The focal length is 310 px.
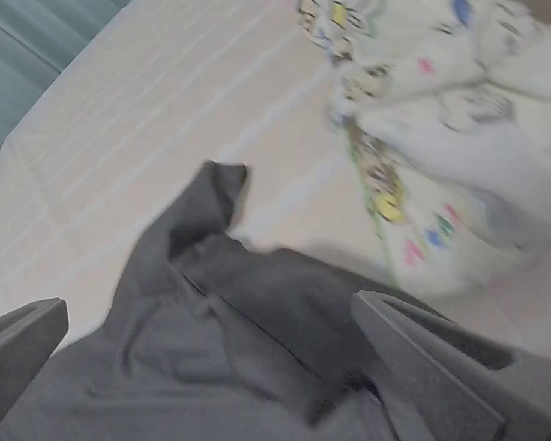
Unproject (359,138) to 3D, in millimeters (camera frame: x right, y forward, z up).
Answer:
(43, 153, 39)

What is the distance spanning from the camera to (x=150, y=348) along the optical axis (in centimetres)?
21.5

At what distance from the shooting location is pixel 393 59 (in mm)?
139

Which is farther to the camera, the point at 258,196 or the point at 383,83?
the point at 258,196

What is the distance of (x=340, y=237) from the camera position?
19.6 centimetres

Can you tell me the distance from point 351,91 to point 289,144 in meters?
0.098

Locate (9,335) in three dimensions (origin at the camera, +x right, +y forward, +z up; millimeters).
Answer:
(-62, 59, -32)

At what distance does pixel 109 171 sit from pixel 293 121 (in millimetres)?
260

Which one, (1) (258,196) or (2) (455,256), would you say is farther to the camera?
(1) (258,196)

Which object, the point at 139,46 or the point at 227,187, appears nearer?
the point at 227,187

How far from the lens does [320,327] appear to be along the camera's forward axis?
6.73 inches

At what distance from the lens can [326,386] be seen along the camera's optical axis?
164mm

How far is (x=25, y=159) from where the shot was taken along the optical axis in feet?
2.084

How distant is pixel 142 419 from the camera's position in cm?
19.9

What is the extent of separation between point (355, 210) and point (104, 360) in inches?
9.13

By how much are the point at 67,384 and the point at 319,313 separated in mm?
246

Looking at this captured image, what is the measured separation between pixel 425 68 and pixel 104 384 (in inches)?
12.03

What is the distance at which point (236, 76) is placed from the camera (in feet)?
1.008

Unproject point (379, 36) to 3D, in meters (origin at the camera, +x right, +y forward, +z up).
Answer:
(0.062, 0.153, 0.097)

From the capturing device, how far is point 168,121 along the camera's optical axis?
1.113ft

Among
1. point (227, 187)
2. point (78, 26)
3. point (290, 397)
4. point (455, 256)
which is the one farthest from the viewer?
point (78, 26)

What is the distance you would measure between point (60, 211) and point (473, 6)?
50.8 cm

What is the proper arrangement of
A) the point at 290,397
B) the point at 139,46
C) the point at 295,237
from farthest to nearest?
the point at 139,46 → the point at 295,237 → the point at 290,397
